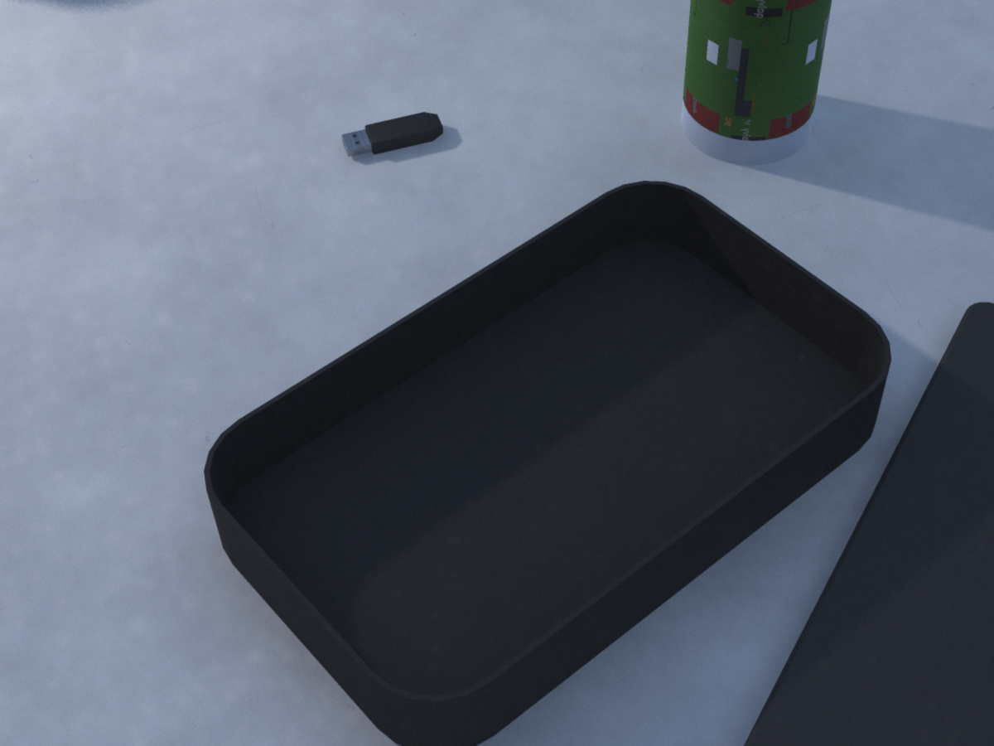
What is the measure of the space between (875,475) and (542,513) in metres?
0.132

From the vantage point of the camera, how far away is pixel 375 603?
1.859ft

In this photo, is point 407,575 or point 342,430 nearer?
point 407,575

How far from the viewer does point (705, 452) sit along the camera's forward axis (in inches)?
23.95

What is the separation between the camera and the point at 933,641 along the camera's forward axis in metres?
0.539

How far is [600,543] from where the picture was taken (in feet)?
1.908

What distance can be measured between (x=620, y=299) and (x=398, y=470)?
12.9 cm

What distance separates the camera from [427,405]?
24.73 inches

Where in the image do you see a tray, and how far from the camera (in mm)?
(542,457), 609 mm

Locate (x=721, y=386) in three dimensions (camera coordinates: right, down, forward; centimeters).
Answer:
(9.2, 0.6, 63.0)

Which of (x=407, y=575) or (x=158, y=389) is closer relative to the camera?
(x=407, y=575)

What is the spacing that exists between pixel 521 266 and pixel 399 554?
139mm

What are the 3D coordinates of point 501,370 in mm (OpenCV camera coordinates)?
(2, -1, 640)

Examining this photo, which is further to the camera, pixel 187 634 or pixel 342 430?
pixel 342 430

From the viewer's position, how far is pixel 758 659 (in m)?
0.550

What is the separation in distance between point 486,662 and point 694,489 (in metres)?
0.110

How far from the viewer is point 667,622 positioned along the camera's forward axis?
561 millimetres

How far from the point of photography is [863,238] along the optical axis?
68.9cm
